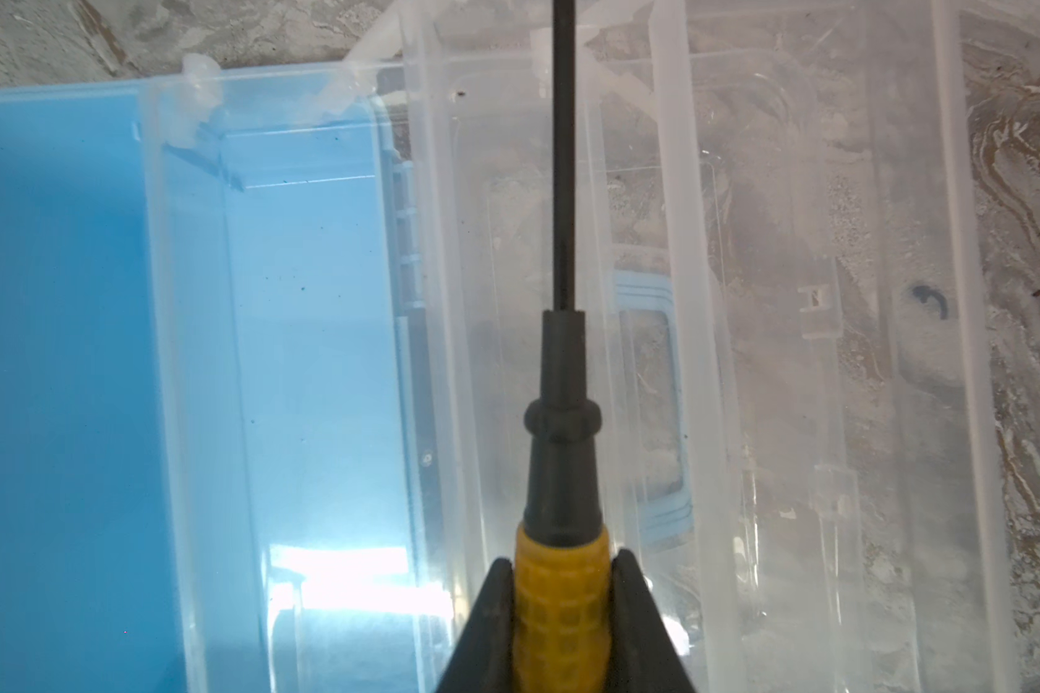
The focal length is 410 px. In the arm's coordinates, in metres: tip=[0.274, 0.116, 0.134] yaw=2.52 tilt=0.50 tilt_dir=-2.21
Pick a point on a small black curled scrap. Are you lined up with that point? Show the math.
Small black curled scrap: pixel (923, 292)
Where the gripper would land: (545, 579)
Offset right in the picture ~ 0.207 m
Offset up in the picture ~ 0.080 m
Picture right, in the arm's axes = (cos(yaw), sin(yaw)) = (cos(2.52), sin(2.52)) = (-0.813, 0.582)
Picture up, in the arm's axes = (-sin(yaw), cos(yaw)) = (-0.582, -0.813)
Move = offset right * picture right + offset up * picture up = 0.207 * (-0.813, 0.582) + 0.080 * (-0.582, -0.813) = (-0.215, 0.055) m
Goal = tip + move = (0.274, 0.116) + (-0.215, 0.055) = (0.059, 0.171) m
Distance to move = sqrt((-0.215)**2 + 0.055**2) = 0.222 m
Lined up (within 0.02 m)? 0.222 >= 0.02, so no
